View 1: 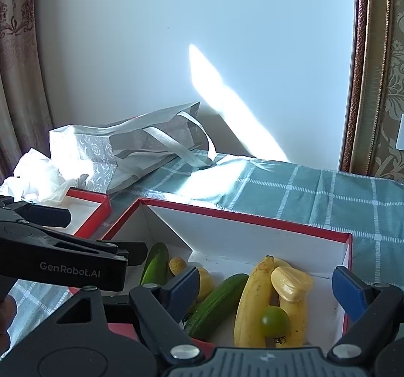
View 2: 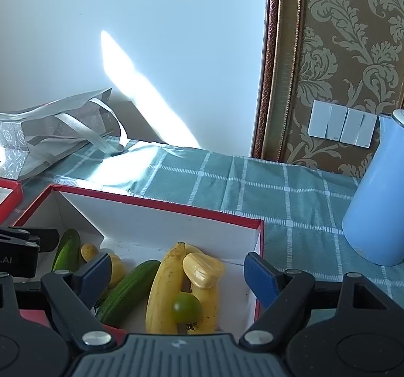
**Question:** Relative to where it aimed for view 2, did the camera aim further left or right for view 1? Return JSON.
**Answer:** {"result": "left"}

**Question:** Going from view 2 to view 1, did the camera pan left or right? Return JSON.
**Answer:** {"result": "left"}

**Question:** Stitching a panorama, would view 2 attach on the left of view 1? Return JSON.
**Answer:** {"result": "no"}

